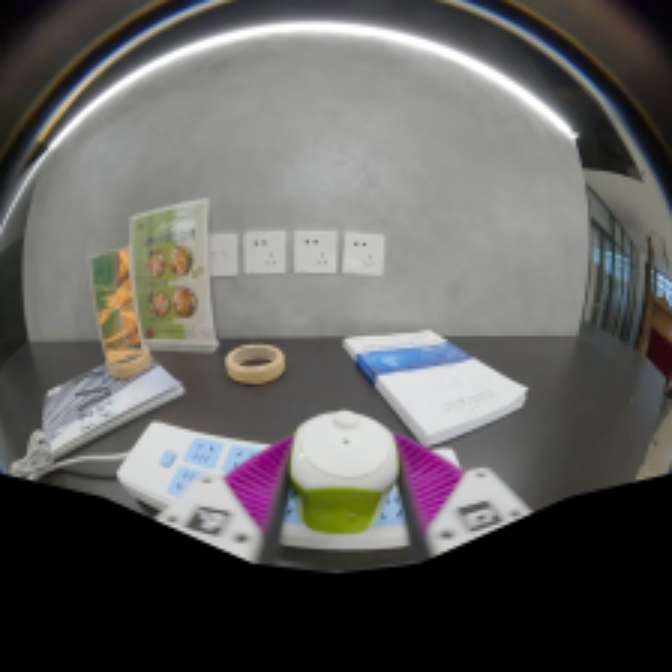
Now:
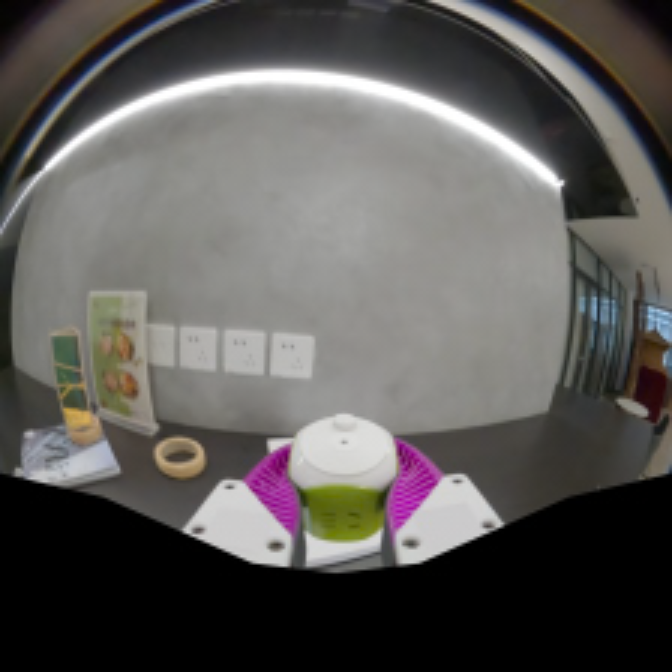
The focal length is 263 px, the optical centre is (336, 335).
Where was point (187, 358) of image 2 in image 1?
[253, 263]
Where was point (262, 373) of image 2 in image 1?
[335, 271]
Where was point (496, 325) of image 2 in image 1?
[533, 242]
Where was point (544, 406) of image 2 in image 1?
[573, 330]
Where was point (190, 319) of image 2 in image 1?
[254, 225]
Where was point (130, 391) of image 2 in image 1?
[186, 308]
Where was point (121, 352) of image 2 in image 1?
[175, 267]
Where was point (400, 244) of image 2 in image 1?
[452, 160]
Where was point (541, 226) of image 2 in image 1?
[562, 166]
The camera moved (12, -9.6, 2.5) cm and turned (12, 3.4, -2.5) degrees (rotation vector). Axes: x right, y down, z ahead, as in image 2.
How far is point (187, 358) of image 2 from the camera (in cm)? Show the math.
Match in image 1: (253, 263)
Lens distortion: too large to triangulate
Depth by eye: about 49.4 cm
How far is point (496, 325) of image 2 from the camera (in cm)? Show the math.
Match in image 1: (533, 242)
Lens distortion: too large to triangulate
Depth by eye: about 62.0 cm
